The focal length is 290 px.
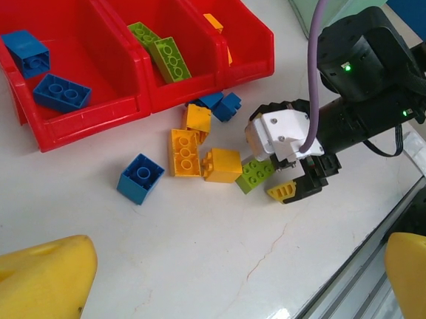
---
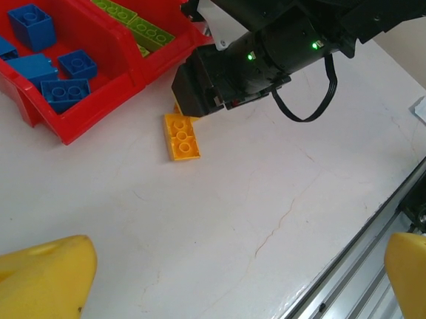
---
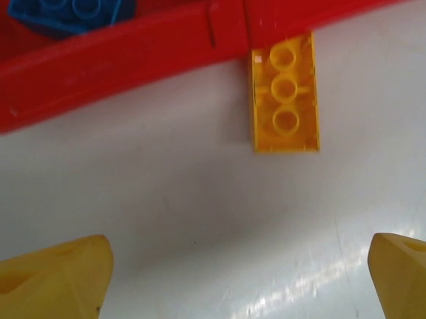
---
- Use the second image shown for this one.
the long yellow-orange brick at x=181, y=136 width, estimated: 33 mm
